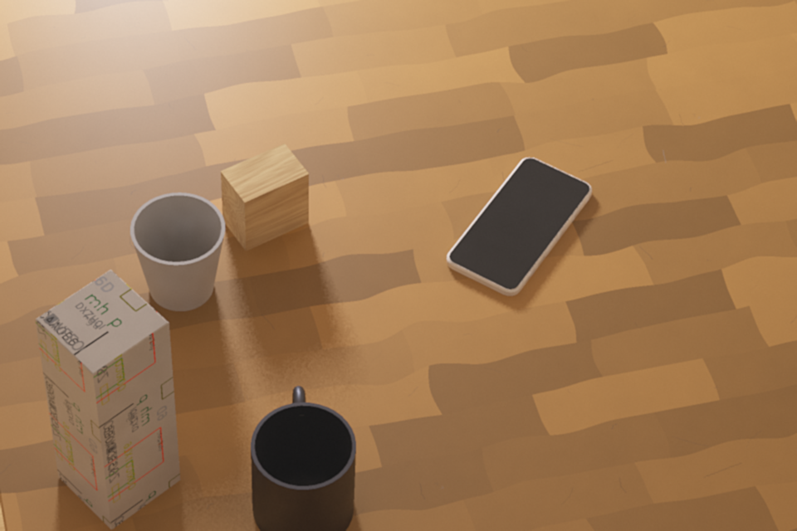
Question: What is the distance between the camera and the box located at (110,397), in metres? Roughly is fine.
Answer: 1.6

Question: i wonder if the cup located at (178,241) is wider than 0.15 meters
(Y/N)
Answer: N.

Question: How far off is the mug located at (303,460) from whoever took this picture, in metres? Roughly is fine.
Answer: 1.8

